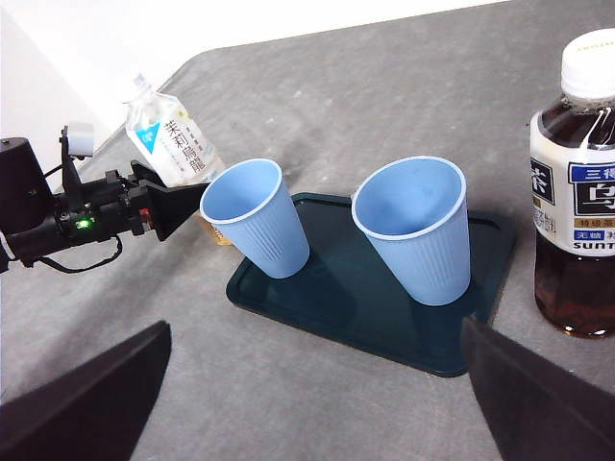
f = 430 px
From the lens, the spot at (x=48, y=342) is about 53 centimetres away.
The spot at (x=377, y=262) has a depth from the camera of 41 centimetres.
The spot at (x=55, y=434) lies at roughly 8 centimetres from the camera.
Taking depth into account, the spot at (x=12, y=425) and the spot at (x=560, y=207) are 24 centimetres apart.
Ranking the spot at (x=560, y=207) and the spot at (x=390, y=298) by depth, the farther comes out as the spot at (x=390, y=298).
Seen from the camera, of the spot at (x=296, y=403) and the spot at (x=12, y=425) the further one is the spot at (x=296, y=403).
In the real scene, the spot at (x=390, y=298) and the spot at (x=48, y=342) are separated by 43 centimetres, point to point.
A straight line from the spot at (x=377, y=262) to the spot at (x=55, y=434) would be 35 centimetres long.
